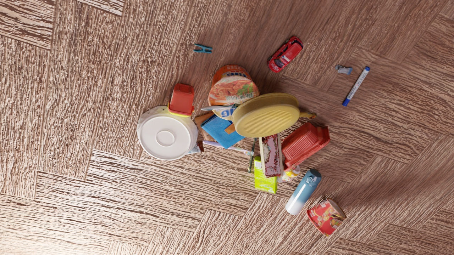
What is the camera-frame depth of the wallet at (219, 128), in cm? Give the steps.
Edge pixels: (209, 117), (236, 142)
Actual span parallel to the image plane ≈ 12.3 cm
Span in pixels = √((236 - 209)² + (142 - 117)²) = 37 px
Focal length ≈ 330 px
Depth = focal length × actual span / span in pixels = 330 × 12.3 / 37 = 109.7 cm
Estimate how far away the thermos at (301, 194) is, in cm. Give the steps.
Edge pixels: (317, 170), (289, 213)
Actual span parallel to the image plane ≈ 20.4 cm
Span in pixels = √((317 - 289)² + (213 - 170)²) = 51 px
Depth = focal length × actual span / span in pixels = 330 × 20.4 / 51 = 132.0 cm
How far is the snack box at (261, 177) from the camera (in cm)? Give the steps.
Edge pixels: (259, 156), (259, 190)
Actual span parallel to the image plane ≈ 12.9 cm
Span in pixels = 190 - 156 = 34 px
Depth = focal length × actual span / span in pixels = 330 × 12.9 / 34 = 125.2 cm
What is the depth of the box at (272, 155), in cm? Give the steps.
Edge pixels: (268, 135), (272, 176)
Actual span parallel to the image plane ≈ 14.2 cm
Span in pixels = √((272 - 268)² + (176 - 135)²) = 41 px
Depth = focal length × actual span / span in pixels = 330 × 14.2 / 41 = 114.3 cm
